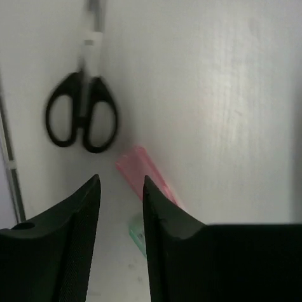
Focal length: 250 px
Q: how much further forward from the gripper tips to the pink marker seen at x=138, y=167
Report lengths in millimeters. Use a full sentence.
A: The remaining forward travel before the fingers are even with the pink marker seen at x=138, y=167 is 40mm.
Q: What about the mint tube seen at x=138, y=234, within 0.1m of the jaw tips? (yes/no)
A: yes
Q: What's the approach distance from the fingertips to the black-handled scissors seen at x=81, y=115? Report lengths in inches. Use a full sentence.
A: The forward offset of the black-handled scissors seen at x=81, y=115 from the gripper's fingertips along the gripper's axis is 2.9in.
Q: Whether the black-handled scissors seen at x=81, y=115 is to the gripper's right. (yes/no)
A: no
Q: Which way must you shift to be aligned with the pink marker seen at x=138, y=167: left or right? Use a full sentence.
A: Horizontally, the pink marker seen at x=138, y=167 is offset from the gripper to the right.
